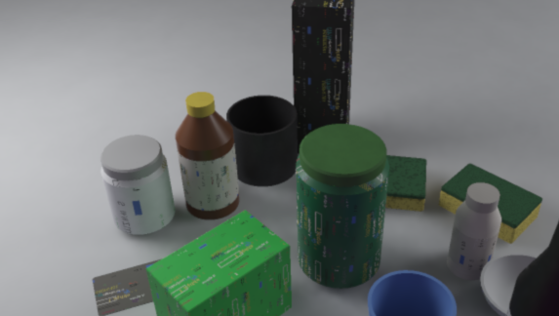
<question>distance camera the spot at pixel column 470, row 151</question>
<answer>83.2 centimeters</answer>
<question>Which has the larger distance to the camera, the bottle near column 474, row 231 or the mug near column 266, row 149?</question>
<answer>the mug</answer>
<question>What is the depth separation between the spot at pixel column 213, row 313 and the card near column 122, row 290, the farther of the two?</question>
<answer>10.9 centimeters</answer>
